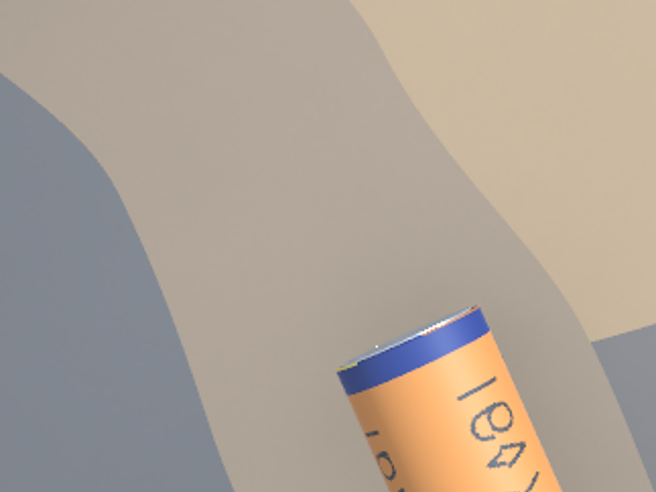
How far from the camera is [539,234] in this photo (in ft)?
0.446

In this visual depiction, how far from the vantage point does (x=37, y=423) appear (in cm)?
15.3

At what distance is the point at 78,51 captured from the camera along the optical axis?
14.9cm

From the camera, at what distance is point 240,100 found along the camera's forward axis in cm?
14.4

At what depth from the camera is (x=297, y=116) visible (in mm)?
143

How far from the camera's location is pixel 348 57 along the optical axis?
0.141 metres
